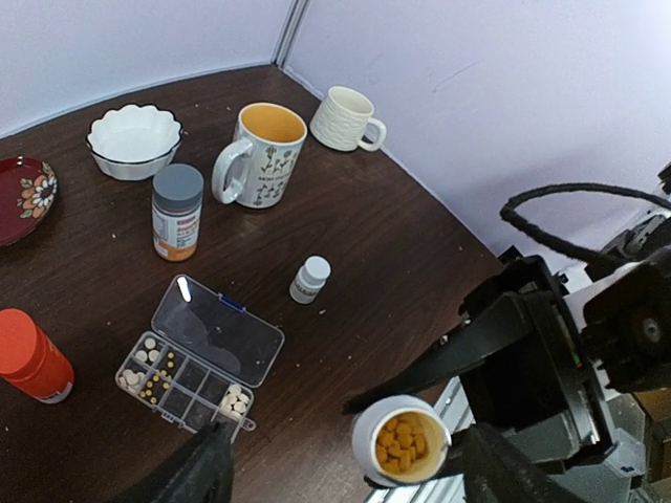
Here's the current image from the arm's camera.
The physical width of the small white bottle near column 310, row 281 comes out to 0.031 m.
Measured from the camera, the farther of the grey-capped bottle near column 176, row 213 and the dark table near column 398, row 241 is the dark table.
